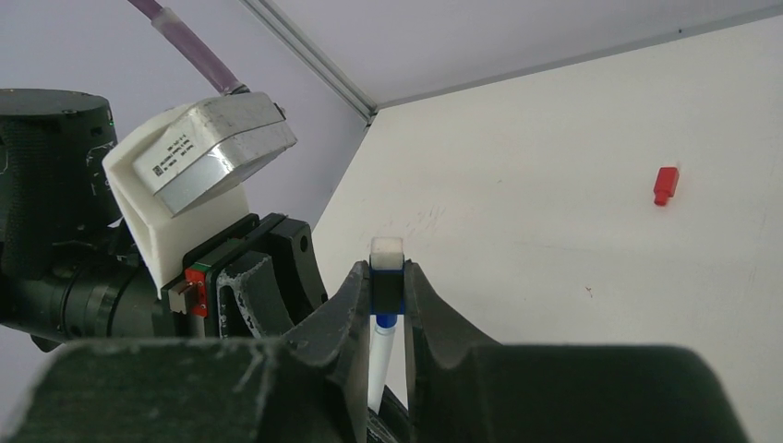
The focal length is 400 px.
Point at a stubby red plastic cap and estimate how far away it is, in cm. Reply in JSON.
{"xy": [667, 179], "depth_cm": 33.3}
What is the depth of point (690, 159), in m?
0.340
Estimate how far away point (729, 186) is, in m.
0.309
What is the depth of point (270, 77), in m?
0.723
